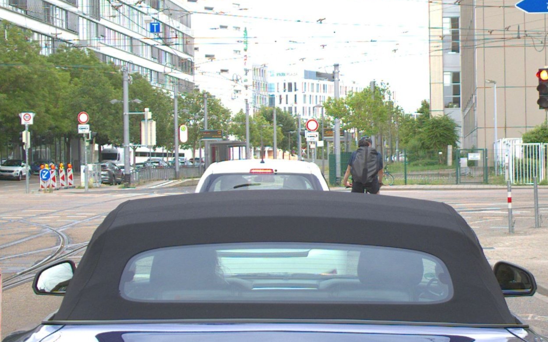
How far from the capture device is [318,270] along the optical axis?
175 inches

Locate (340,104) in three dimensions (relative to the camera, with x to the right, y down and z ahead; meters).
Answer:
(3.45, -3.46, 77.82)

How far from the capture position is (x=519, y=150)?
70576 millimetres

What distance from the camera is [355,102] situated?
7706 centimetres

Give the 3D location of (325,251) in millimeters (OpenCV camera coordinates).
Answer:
(156, 239, 4490)

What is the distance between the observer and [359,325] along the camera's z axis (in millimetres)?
4142

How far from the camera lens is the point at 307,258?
4.49m

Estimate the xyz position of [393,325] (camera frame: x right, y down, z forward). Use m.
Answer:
(0.33, 0.43, 4.17)

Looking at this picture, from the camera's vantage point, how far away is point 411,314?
14.4 ft

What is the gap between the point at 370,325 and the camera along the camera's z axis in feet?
13.7

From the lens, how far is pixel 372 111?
3011 inches

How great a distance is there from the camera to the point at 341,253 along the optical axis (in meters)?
4.54
